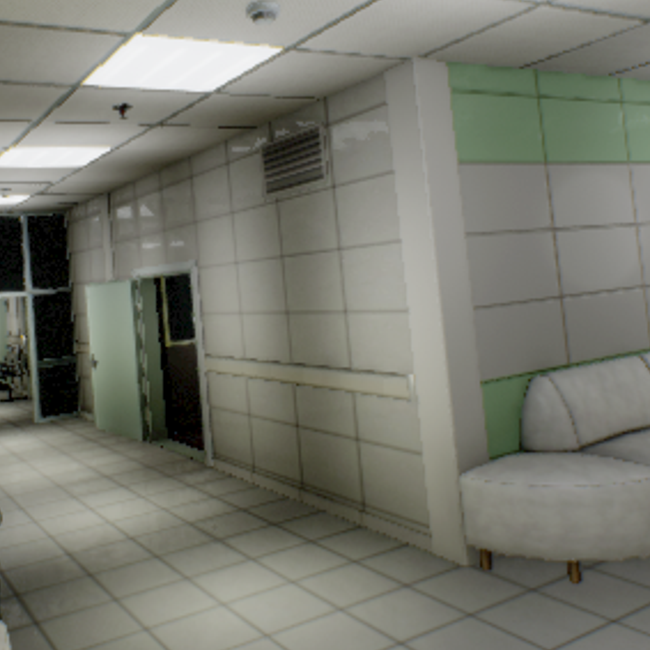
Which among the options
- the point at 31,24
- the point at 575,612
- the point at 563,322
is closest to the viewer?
the point at 31,24

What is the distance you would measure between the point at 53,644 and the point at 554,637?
265 cm

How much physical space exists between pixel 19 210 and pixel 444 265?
7882 mm

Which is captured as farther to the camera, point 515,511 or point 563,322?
point 563,322

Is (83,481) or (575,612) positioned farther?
(83,481)

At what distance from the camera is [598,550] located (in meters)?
4.69

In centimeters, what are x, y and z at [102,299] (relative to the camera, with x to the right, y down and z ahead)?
(-307, -36, 975)

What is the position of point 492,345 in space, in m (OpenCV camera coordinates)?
(1.10, 0.11, 5.27)

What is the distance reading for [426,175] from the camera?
4.89 meters

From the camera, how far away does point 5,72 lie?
4.02m

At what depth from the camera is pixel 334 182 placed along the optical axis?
5702 mm

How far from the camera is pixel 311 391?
20.6ft

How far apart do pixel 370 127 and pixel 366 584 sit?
3.04 meters

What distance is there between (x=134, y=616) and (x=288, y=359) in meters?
2.62

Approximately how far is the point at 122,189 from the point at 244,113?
13.0ft

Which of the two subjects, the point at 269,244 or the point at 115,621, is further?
the point at 269,244

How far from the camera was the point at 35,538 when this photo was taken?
5.90m

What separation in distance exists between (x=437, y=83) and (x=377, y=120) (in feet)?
1.62

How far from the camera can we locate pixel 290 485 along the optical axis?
6691 millimetres

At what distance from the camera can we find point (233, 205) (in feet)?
22.9

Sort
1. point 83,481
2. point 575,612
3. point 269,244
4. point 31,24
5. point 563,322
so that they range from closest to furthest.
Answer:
point 31,24, point 575,612, point 563,322, point 269,244, point 83,481

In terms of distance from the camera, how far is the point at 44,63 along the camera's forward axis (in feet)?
12.9

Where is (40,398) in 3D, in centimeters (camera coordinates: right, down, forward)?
(-445, 112, 1111)
